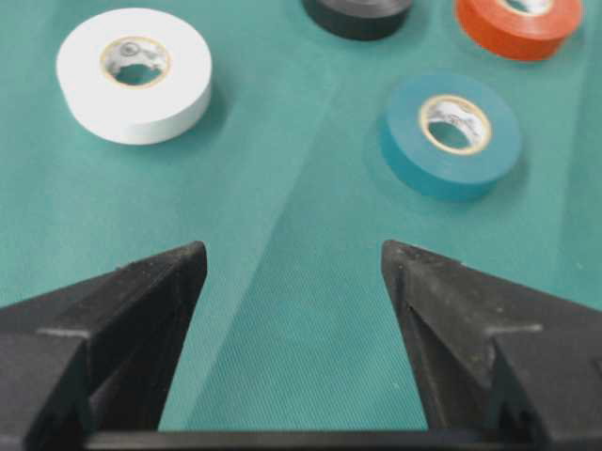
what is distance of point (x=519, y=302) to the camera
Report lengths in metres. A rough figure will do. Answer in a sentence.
The depth of point (x=519, y=302) is 0.10 metres.
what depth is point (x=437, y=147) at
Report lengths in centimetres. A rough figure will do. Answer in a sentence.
Looking through the camera, point (x=437, y=147) is about 31 centimetres away.
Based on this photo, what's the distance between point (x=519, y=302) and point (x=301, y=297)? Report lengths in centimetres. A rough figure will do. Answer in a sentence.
The distance of point (x=519, y=302) from point (x=301, y=297) is about 19 centimetres.
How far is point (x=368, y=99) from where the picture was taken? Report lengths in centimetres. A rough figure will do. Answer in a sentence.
The depth of point (x=368, y=99) is 34 centimetres.
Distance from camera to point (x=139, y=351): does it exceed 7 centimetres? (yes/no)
yes
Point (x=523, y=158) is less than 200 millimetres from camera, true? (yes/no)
no
